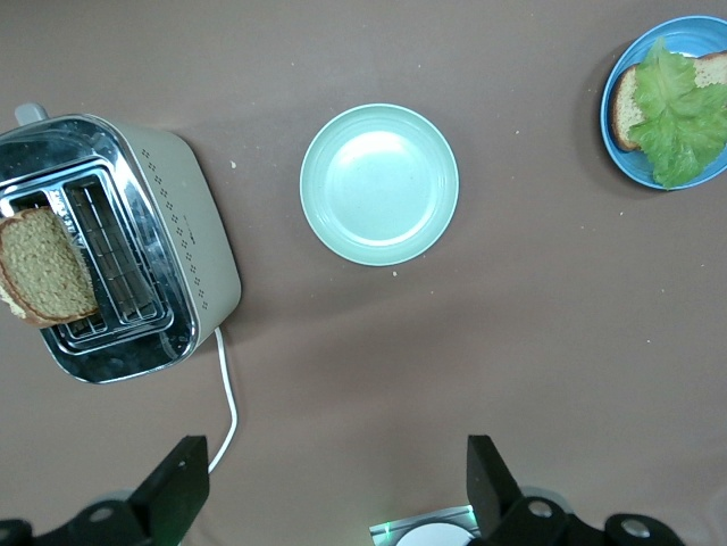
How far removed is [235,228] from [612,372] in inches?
22.51

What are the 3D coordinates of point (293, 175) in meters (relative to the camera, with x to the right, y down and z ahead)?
(-0.096, -0.132, 0.570)

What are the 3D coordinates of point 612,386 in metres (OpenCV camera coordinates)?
(0.360, 0.159, 0.640)

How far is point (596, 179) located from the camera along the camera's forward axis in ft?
1.88

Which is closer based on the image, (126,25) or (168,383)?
(126,25)

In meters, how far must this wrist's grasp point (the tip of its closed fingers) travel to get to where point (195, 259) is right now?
0.35

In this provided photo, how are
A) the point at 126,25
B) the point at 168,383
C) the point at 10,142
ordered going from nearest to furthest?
the point at 10,142 → the point at 126,25 → the point at 168,383

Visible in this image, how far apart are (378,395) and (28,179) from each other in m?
0.48

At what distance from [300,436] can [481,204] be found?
0.42m

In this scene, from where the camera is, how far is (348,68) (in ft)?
1.78

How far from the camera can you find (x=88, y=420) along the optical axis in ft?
2.13

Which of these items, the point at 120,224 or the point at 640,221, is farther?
the point at 640,221

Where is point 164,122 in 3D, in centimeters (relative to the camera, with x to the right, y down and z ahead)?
(-25.8, -19.7, 55.4)

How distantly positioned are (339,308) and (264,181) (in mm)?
197

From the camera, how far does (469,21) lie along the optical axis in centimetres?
53.0

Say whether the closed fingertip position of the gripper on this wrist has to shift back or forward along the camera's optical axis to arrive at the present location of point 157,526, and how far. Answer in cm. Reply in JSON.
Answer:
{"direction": "back", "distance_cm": 4.9}

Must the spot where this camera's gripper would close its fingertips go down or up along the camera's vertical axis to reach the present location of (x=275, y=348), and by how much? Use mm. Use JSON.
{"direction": "down", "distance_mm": 38}

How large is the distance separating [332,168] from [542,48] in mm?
298

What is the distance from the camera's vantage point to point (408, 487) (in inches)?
26.67

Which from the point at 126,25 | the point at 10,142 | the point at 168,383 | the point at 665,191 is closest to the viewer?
the point at 10,142

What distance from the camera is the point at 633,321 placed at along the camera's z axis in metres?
0.62

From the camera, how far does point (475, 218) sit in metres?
0.58

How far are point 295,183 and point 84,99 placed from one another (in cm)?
28.2

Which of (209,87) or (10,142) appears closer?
(10,142)

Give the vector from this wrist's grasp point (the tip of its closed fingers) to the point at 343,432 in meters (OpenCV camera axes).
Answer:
(-0.025, 0.169, 0.491)

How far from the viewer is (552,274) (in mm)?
602

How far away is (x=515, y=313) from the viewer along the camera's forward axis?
61.4 cm
